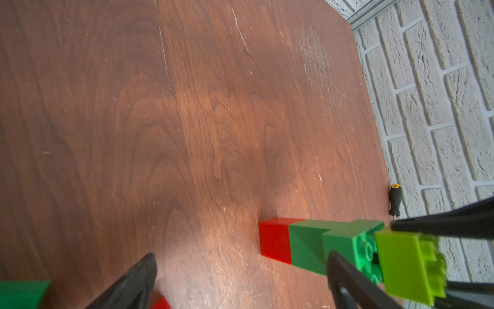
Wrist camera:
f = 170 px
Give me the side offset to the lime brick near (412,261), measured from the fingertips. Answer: For the lime brick near (412,261): 9.0 centimeters to the right.
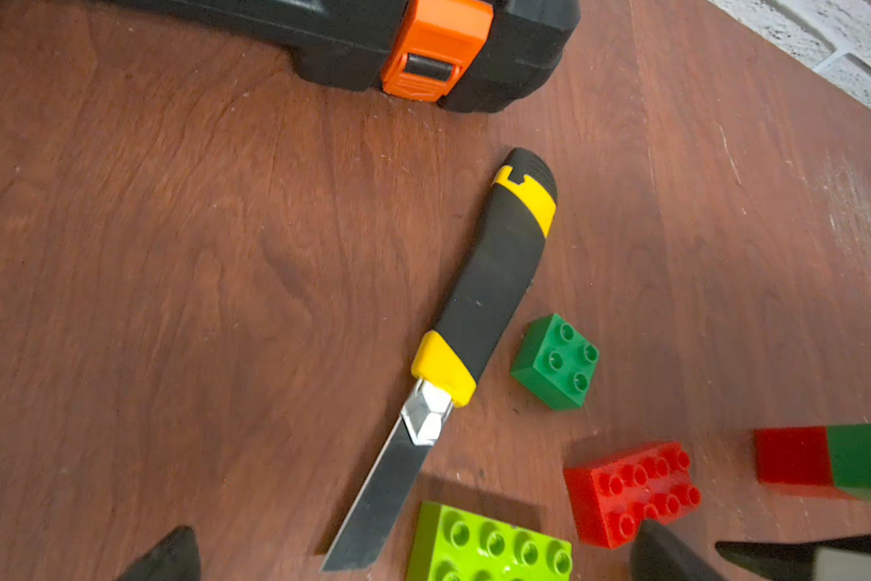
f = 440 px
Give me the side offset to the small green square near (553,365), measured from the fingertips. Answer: For the small green square near (553,365): 6.3 centimeters to the right.
